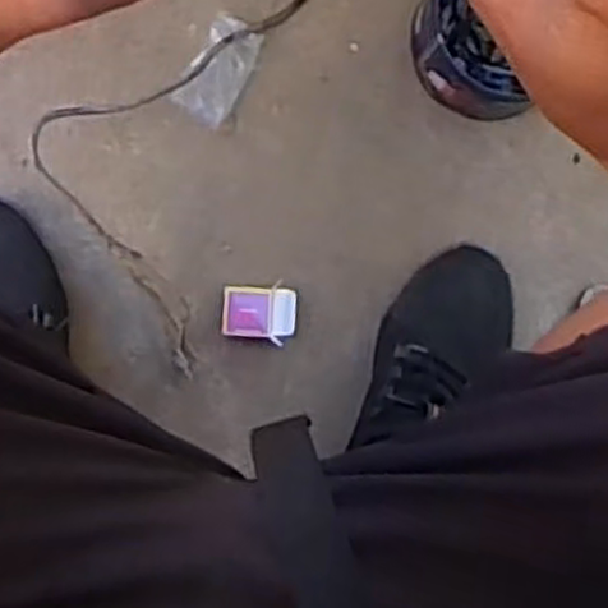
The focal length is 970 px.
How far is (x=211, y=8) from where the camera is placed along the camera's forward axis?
769 mm

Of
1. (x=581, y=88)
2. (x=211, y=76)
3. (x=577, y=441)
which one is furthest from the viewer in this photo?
(x=211, y=76)

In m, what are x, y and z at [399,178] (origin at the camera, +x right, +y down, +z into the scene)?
(0.076, -0.101, 0.786)

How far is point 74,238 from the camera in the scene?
30.19 inches

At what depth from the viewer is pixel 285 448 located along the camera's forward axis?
0.49 metres

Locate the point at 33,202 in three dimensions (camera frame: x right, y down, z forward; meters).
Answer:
(-0.214, -0.080, 0.760)

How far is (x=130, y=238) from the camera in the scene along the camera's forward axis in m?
0.76

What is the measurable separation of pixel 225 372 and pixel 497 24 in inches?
21.29

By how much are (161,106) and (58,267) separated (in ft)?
0.50

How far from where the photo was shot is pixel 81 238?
0.77m

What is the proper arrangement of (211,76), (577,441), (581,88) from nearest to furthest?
(581,88) < (577,441) < (211,76)

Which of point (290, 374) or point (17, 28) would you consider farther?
point (290, 374)

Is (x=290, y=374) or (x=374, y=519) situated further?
(x=290, y=374)

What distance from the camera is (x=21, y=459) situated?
0.41 meters

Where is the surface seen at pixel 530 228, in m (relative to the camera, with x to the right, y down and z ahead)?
(0.185, -0.062, 0.803)

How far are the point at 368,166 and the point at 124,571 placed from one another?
1.454 feet

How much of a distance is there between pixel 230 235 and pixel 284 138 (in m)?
0.09

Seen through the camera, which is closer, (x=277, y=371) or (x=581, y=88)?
(x=581, y=88)

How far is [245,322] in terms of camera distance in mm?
763

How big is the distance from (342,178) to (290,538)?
40.3cm

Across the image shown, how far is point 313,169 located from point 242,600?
42.6 cm

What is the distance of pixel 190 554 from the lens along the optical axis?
43.8 centimetres

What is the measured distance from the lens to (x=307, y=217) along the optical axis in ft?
2.58
